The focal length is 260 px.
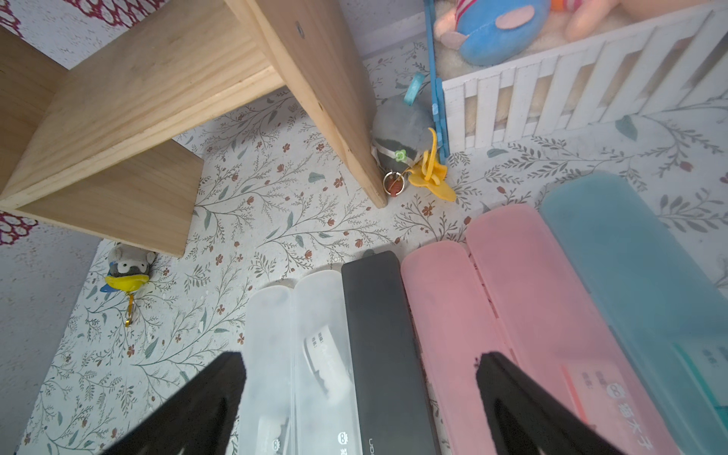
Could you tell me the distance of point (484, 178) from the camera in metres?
0.307

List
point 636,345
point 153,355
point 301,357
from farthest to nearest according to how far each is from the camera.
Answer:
point 153,355
point 301,357
point 636,345

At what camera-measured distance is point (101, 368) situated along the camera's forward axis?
0.441m

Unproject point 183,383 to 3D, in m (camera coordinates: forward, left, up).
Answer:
(0.365, 0.256, -0.216)

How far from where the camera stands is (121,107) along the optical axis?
23.7 cm

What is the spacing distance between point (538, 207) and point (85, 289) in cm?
83.9

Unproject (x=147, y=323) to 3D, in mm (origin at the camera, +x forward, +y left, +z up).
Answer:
(437, 367, -162)

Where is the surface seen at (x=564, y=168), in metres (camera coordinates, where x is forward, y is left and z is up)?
(0.278, -0.222, 0.055)

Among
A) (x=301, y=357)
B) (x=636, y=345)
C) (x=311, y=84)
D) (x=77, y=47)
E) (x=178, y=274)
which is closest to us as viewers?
(x=311, y=84)

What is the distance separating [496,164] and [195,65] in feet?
1.049

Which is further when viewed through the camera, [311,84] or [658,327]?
[658,327]

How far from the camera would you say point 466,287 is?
0.264m

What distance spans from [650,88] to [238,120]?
0.629 meters

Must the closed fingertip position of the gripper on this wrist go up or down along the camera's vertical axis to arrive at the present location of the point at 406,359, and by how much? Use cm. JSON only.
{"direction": "down", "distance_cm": 7.7}

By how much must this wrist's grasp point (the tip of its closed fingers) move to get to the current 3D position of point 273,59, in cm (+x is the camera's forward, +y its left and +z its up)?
(6.2, 5.5, 14.5)

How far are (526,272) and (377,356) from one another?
172 millimetres

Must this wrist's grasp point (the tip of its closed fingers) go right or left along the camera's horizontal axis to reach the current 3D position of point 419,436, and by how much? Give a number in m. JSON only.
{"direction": "right", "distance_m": 0.052}

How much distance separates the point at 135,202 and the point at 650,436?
0.642m

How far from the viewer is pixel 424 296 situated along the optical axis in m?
0.272

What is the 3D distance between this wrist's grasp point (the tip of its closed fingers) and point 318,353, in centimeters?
23.6

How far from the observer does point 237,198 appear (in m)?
0.464

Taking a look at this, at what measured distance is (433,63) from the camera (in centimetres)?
26.8

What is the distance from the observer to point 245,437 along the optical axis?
0.999 feet

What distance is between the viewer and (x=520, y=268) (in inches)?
10.17

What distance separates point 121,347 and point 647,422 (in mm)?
680

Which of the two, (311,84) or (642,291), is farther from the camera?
(642,291)

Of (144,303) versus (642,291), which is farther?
(144,303)
